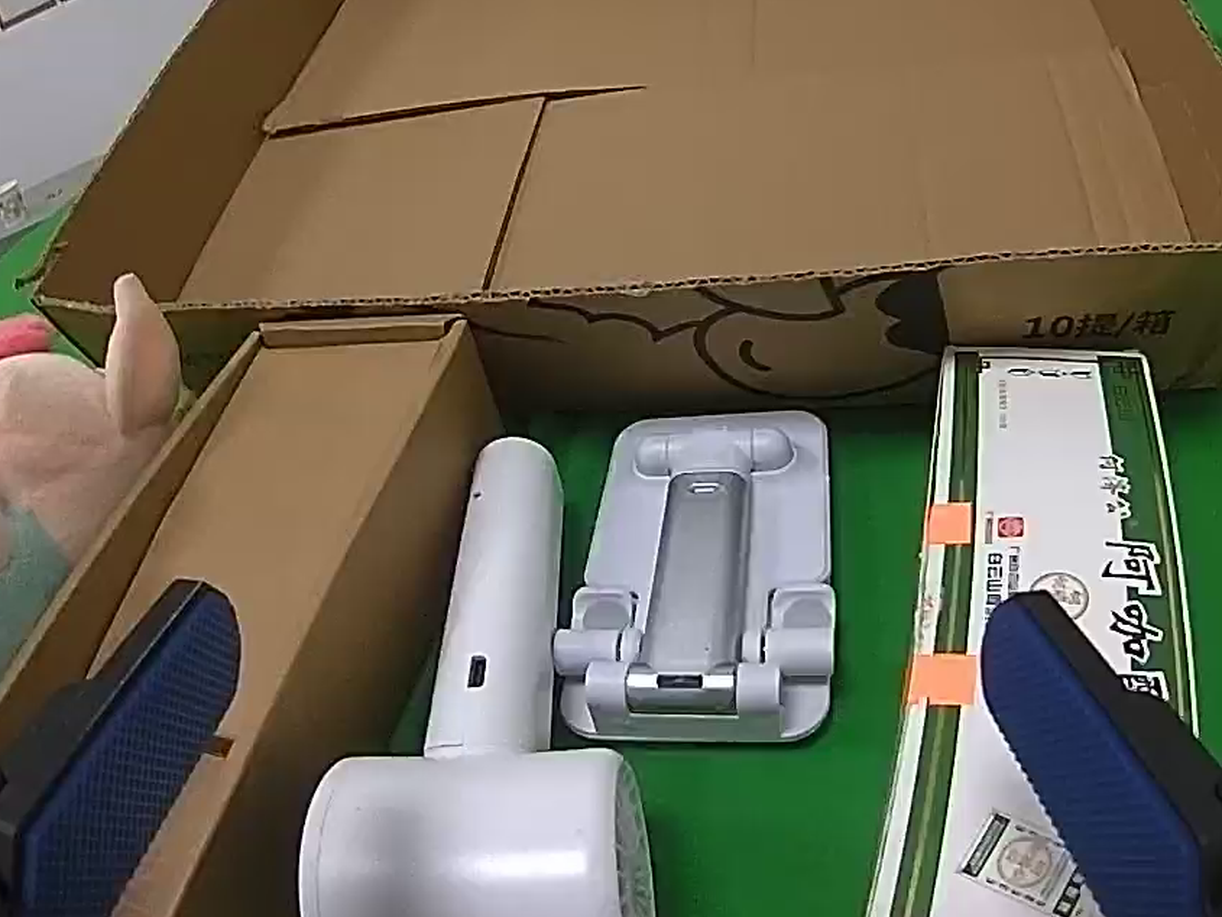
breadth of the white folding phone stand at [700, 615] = 0.060 m
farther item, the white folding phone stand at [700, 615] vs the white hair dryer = the white folding phone stand
